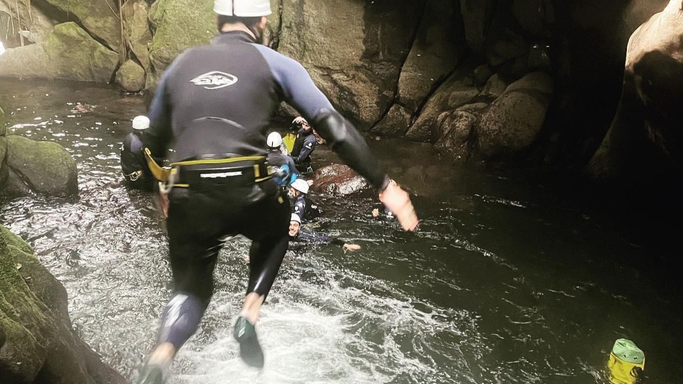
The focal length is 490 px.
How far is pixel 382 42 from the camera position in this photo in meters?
12.0

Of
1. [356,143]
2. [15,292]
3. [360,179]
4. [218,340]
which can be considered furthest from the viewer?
[360,179]

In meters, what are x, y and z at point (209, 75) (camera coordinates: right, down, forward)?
(-0.59, -0.52, 2.20)

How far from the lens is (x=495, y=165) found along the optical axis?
34.6 feet

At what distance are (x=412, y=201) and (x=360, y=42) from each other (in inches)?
194

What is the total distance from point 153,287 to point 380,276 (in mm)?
2961

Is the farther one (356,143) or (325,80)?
(325,80)

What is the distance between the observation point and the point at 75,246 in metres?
6.81

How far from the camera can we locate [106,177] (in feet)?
29.8

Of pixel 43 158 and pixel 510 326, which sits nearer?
pixel 510 326

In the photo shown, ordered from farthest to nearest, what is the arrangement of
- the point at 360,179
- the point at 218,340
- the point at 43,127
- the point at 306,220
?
the point at 43,127 > the point at 360,179 > the point at 306,220 > the point at 218,340

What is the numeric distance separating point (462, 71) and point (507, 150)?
112 inches

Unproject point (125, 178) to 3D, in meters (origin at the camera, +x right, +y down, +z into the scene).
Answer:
(-3.54, -0.22, 8.05)

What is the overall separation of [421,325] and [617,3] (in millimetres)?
6190

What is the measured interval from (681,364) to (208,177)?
563 centimetres

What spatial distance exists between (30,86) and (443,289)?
45.7 ft

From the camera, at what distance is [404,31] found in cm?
1200

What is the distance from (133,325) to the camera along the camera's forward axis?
5.47m

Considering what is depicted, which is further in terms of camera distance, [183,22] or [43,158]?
[183,22]

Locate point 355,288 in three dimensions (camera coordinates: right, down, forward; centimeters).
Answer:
(19, 127, 651)

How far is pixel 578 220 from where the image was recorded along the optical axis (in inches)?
338

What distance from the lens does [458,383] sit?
16.5 ft

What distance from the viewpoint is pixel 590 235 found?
26.6 ft
